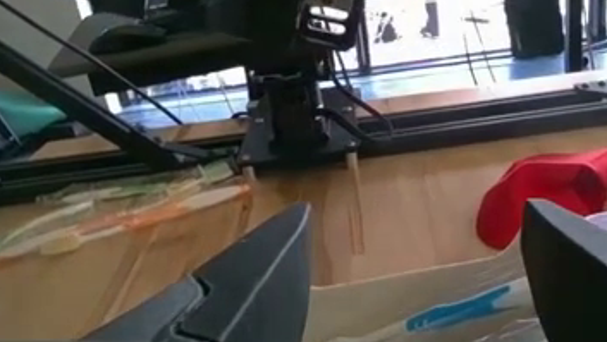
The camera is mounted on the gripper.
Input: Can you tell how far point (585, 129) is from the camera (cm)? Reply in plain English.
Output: The depth of point (585, 129) is 55.6 centimeters.
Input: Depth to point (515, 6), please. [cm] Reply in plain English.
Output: Point (515, 6) appears at a camera distance of 305.5 centimeters.
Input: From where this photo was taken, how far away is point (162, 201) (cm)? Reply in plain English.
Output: Point (162, 201) is at a depth of 55.6 centimeters.
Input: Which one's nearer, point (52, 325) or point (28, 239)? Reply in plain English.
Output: In the depth comparison of point (52, 325) and point (28, 239), the closer one is point (52, 325).
